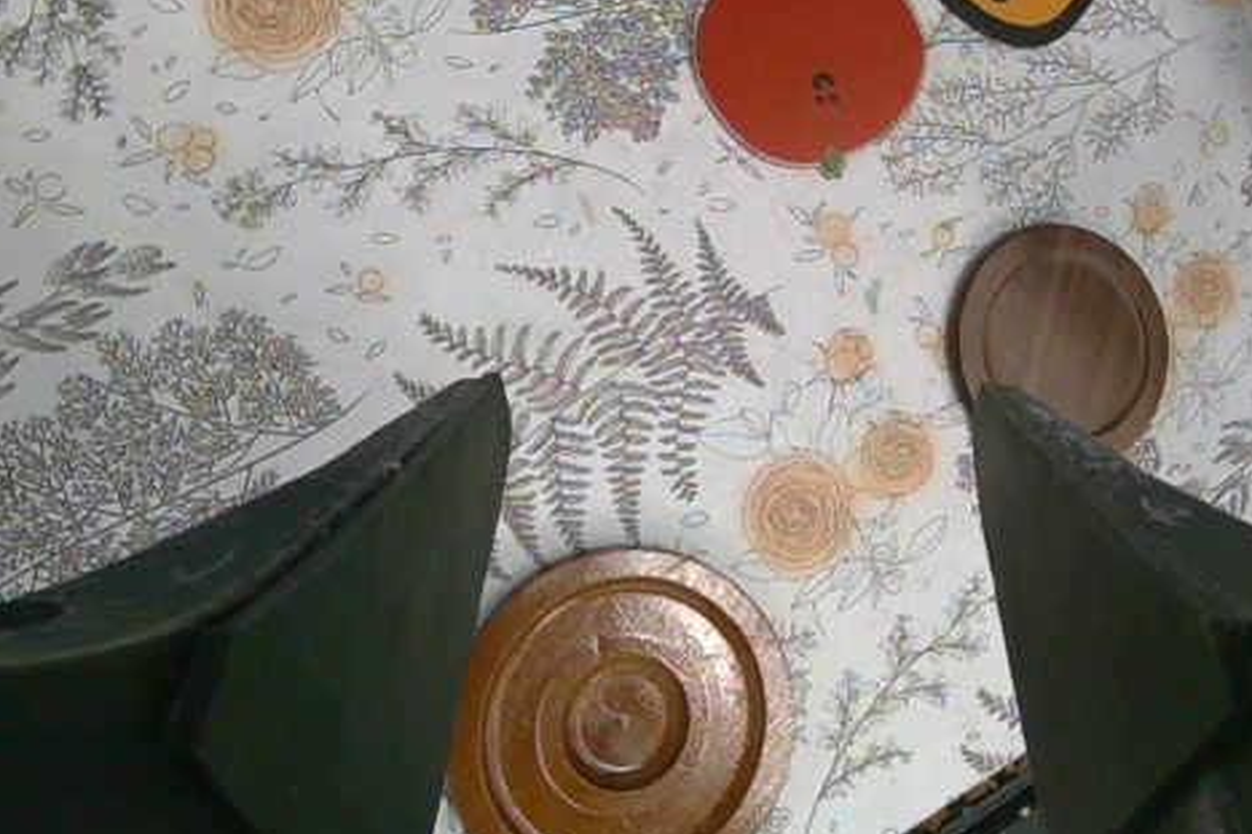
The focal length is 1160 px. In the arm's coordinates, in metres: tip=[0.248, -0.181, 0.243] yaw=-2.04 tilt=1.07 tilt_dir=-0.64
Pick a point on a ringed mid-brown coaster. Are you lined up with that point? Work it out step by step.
Ringed mid-brown coaster: at (623, 720)
Going straight down, the gripper lands at: (525, 435)
Error right in the image ~ 0.033 m
Error up in the image ~ -0.087 m
Image right, in the arm's axes = (cos(yaw), sin(yaw)) = (cos(-2.04), sin(-2.04)) = (-0.452, -0.892)
Image up, in the arm's axes = (-sin(yaw), cos(yaw)) = (0.892, -0.452)
Move = error right * image right + error up * image up = 0.033 * (-0.452, -0.892) + (-0.087) * (0.892, -0.452) = (-0.093, 0.010) m
Target = tip + move = (0.248, -0.181) + (-0.093, 0.010) = (0.155, -0.171) m
Distance to move = sqrt((-0.093)**2 + 0.010**2) = 0.094 m
Lined up (within 0.02 m)? 0.094 >= 0.02, so no
